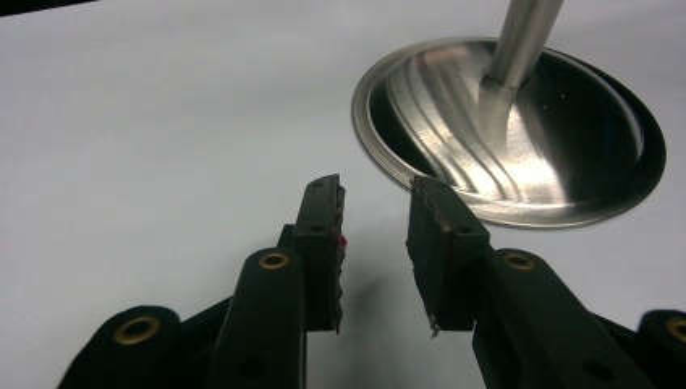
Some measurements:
What depth would a depth sensor at the camera report for pixel <473, 193>, in meters? Answer: 0.143
What depth would a depth sensor at the camera report for pixel <222, 175>, in meters? Answer: 0.159
What depth would a depth sensor at the camera report for pixel <351, 286>, in meters? Answer: 0.124
What depth would a depth sensor at the camera report for pixel <342, 119>, in meters? Answer: 0.182
What depth would a depth sensor at the camera report for pixel <657, 34>, in meters? Answer: 0.226
What depth would a depth sensor at the camera report for pixel <222, 104>, in meters? Answer: 0.193
How far does the camera sit from pixel <127, 229>, in meters? Answer: 0.142
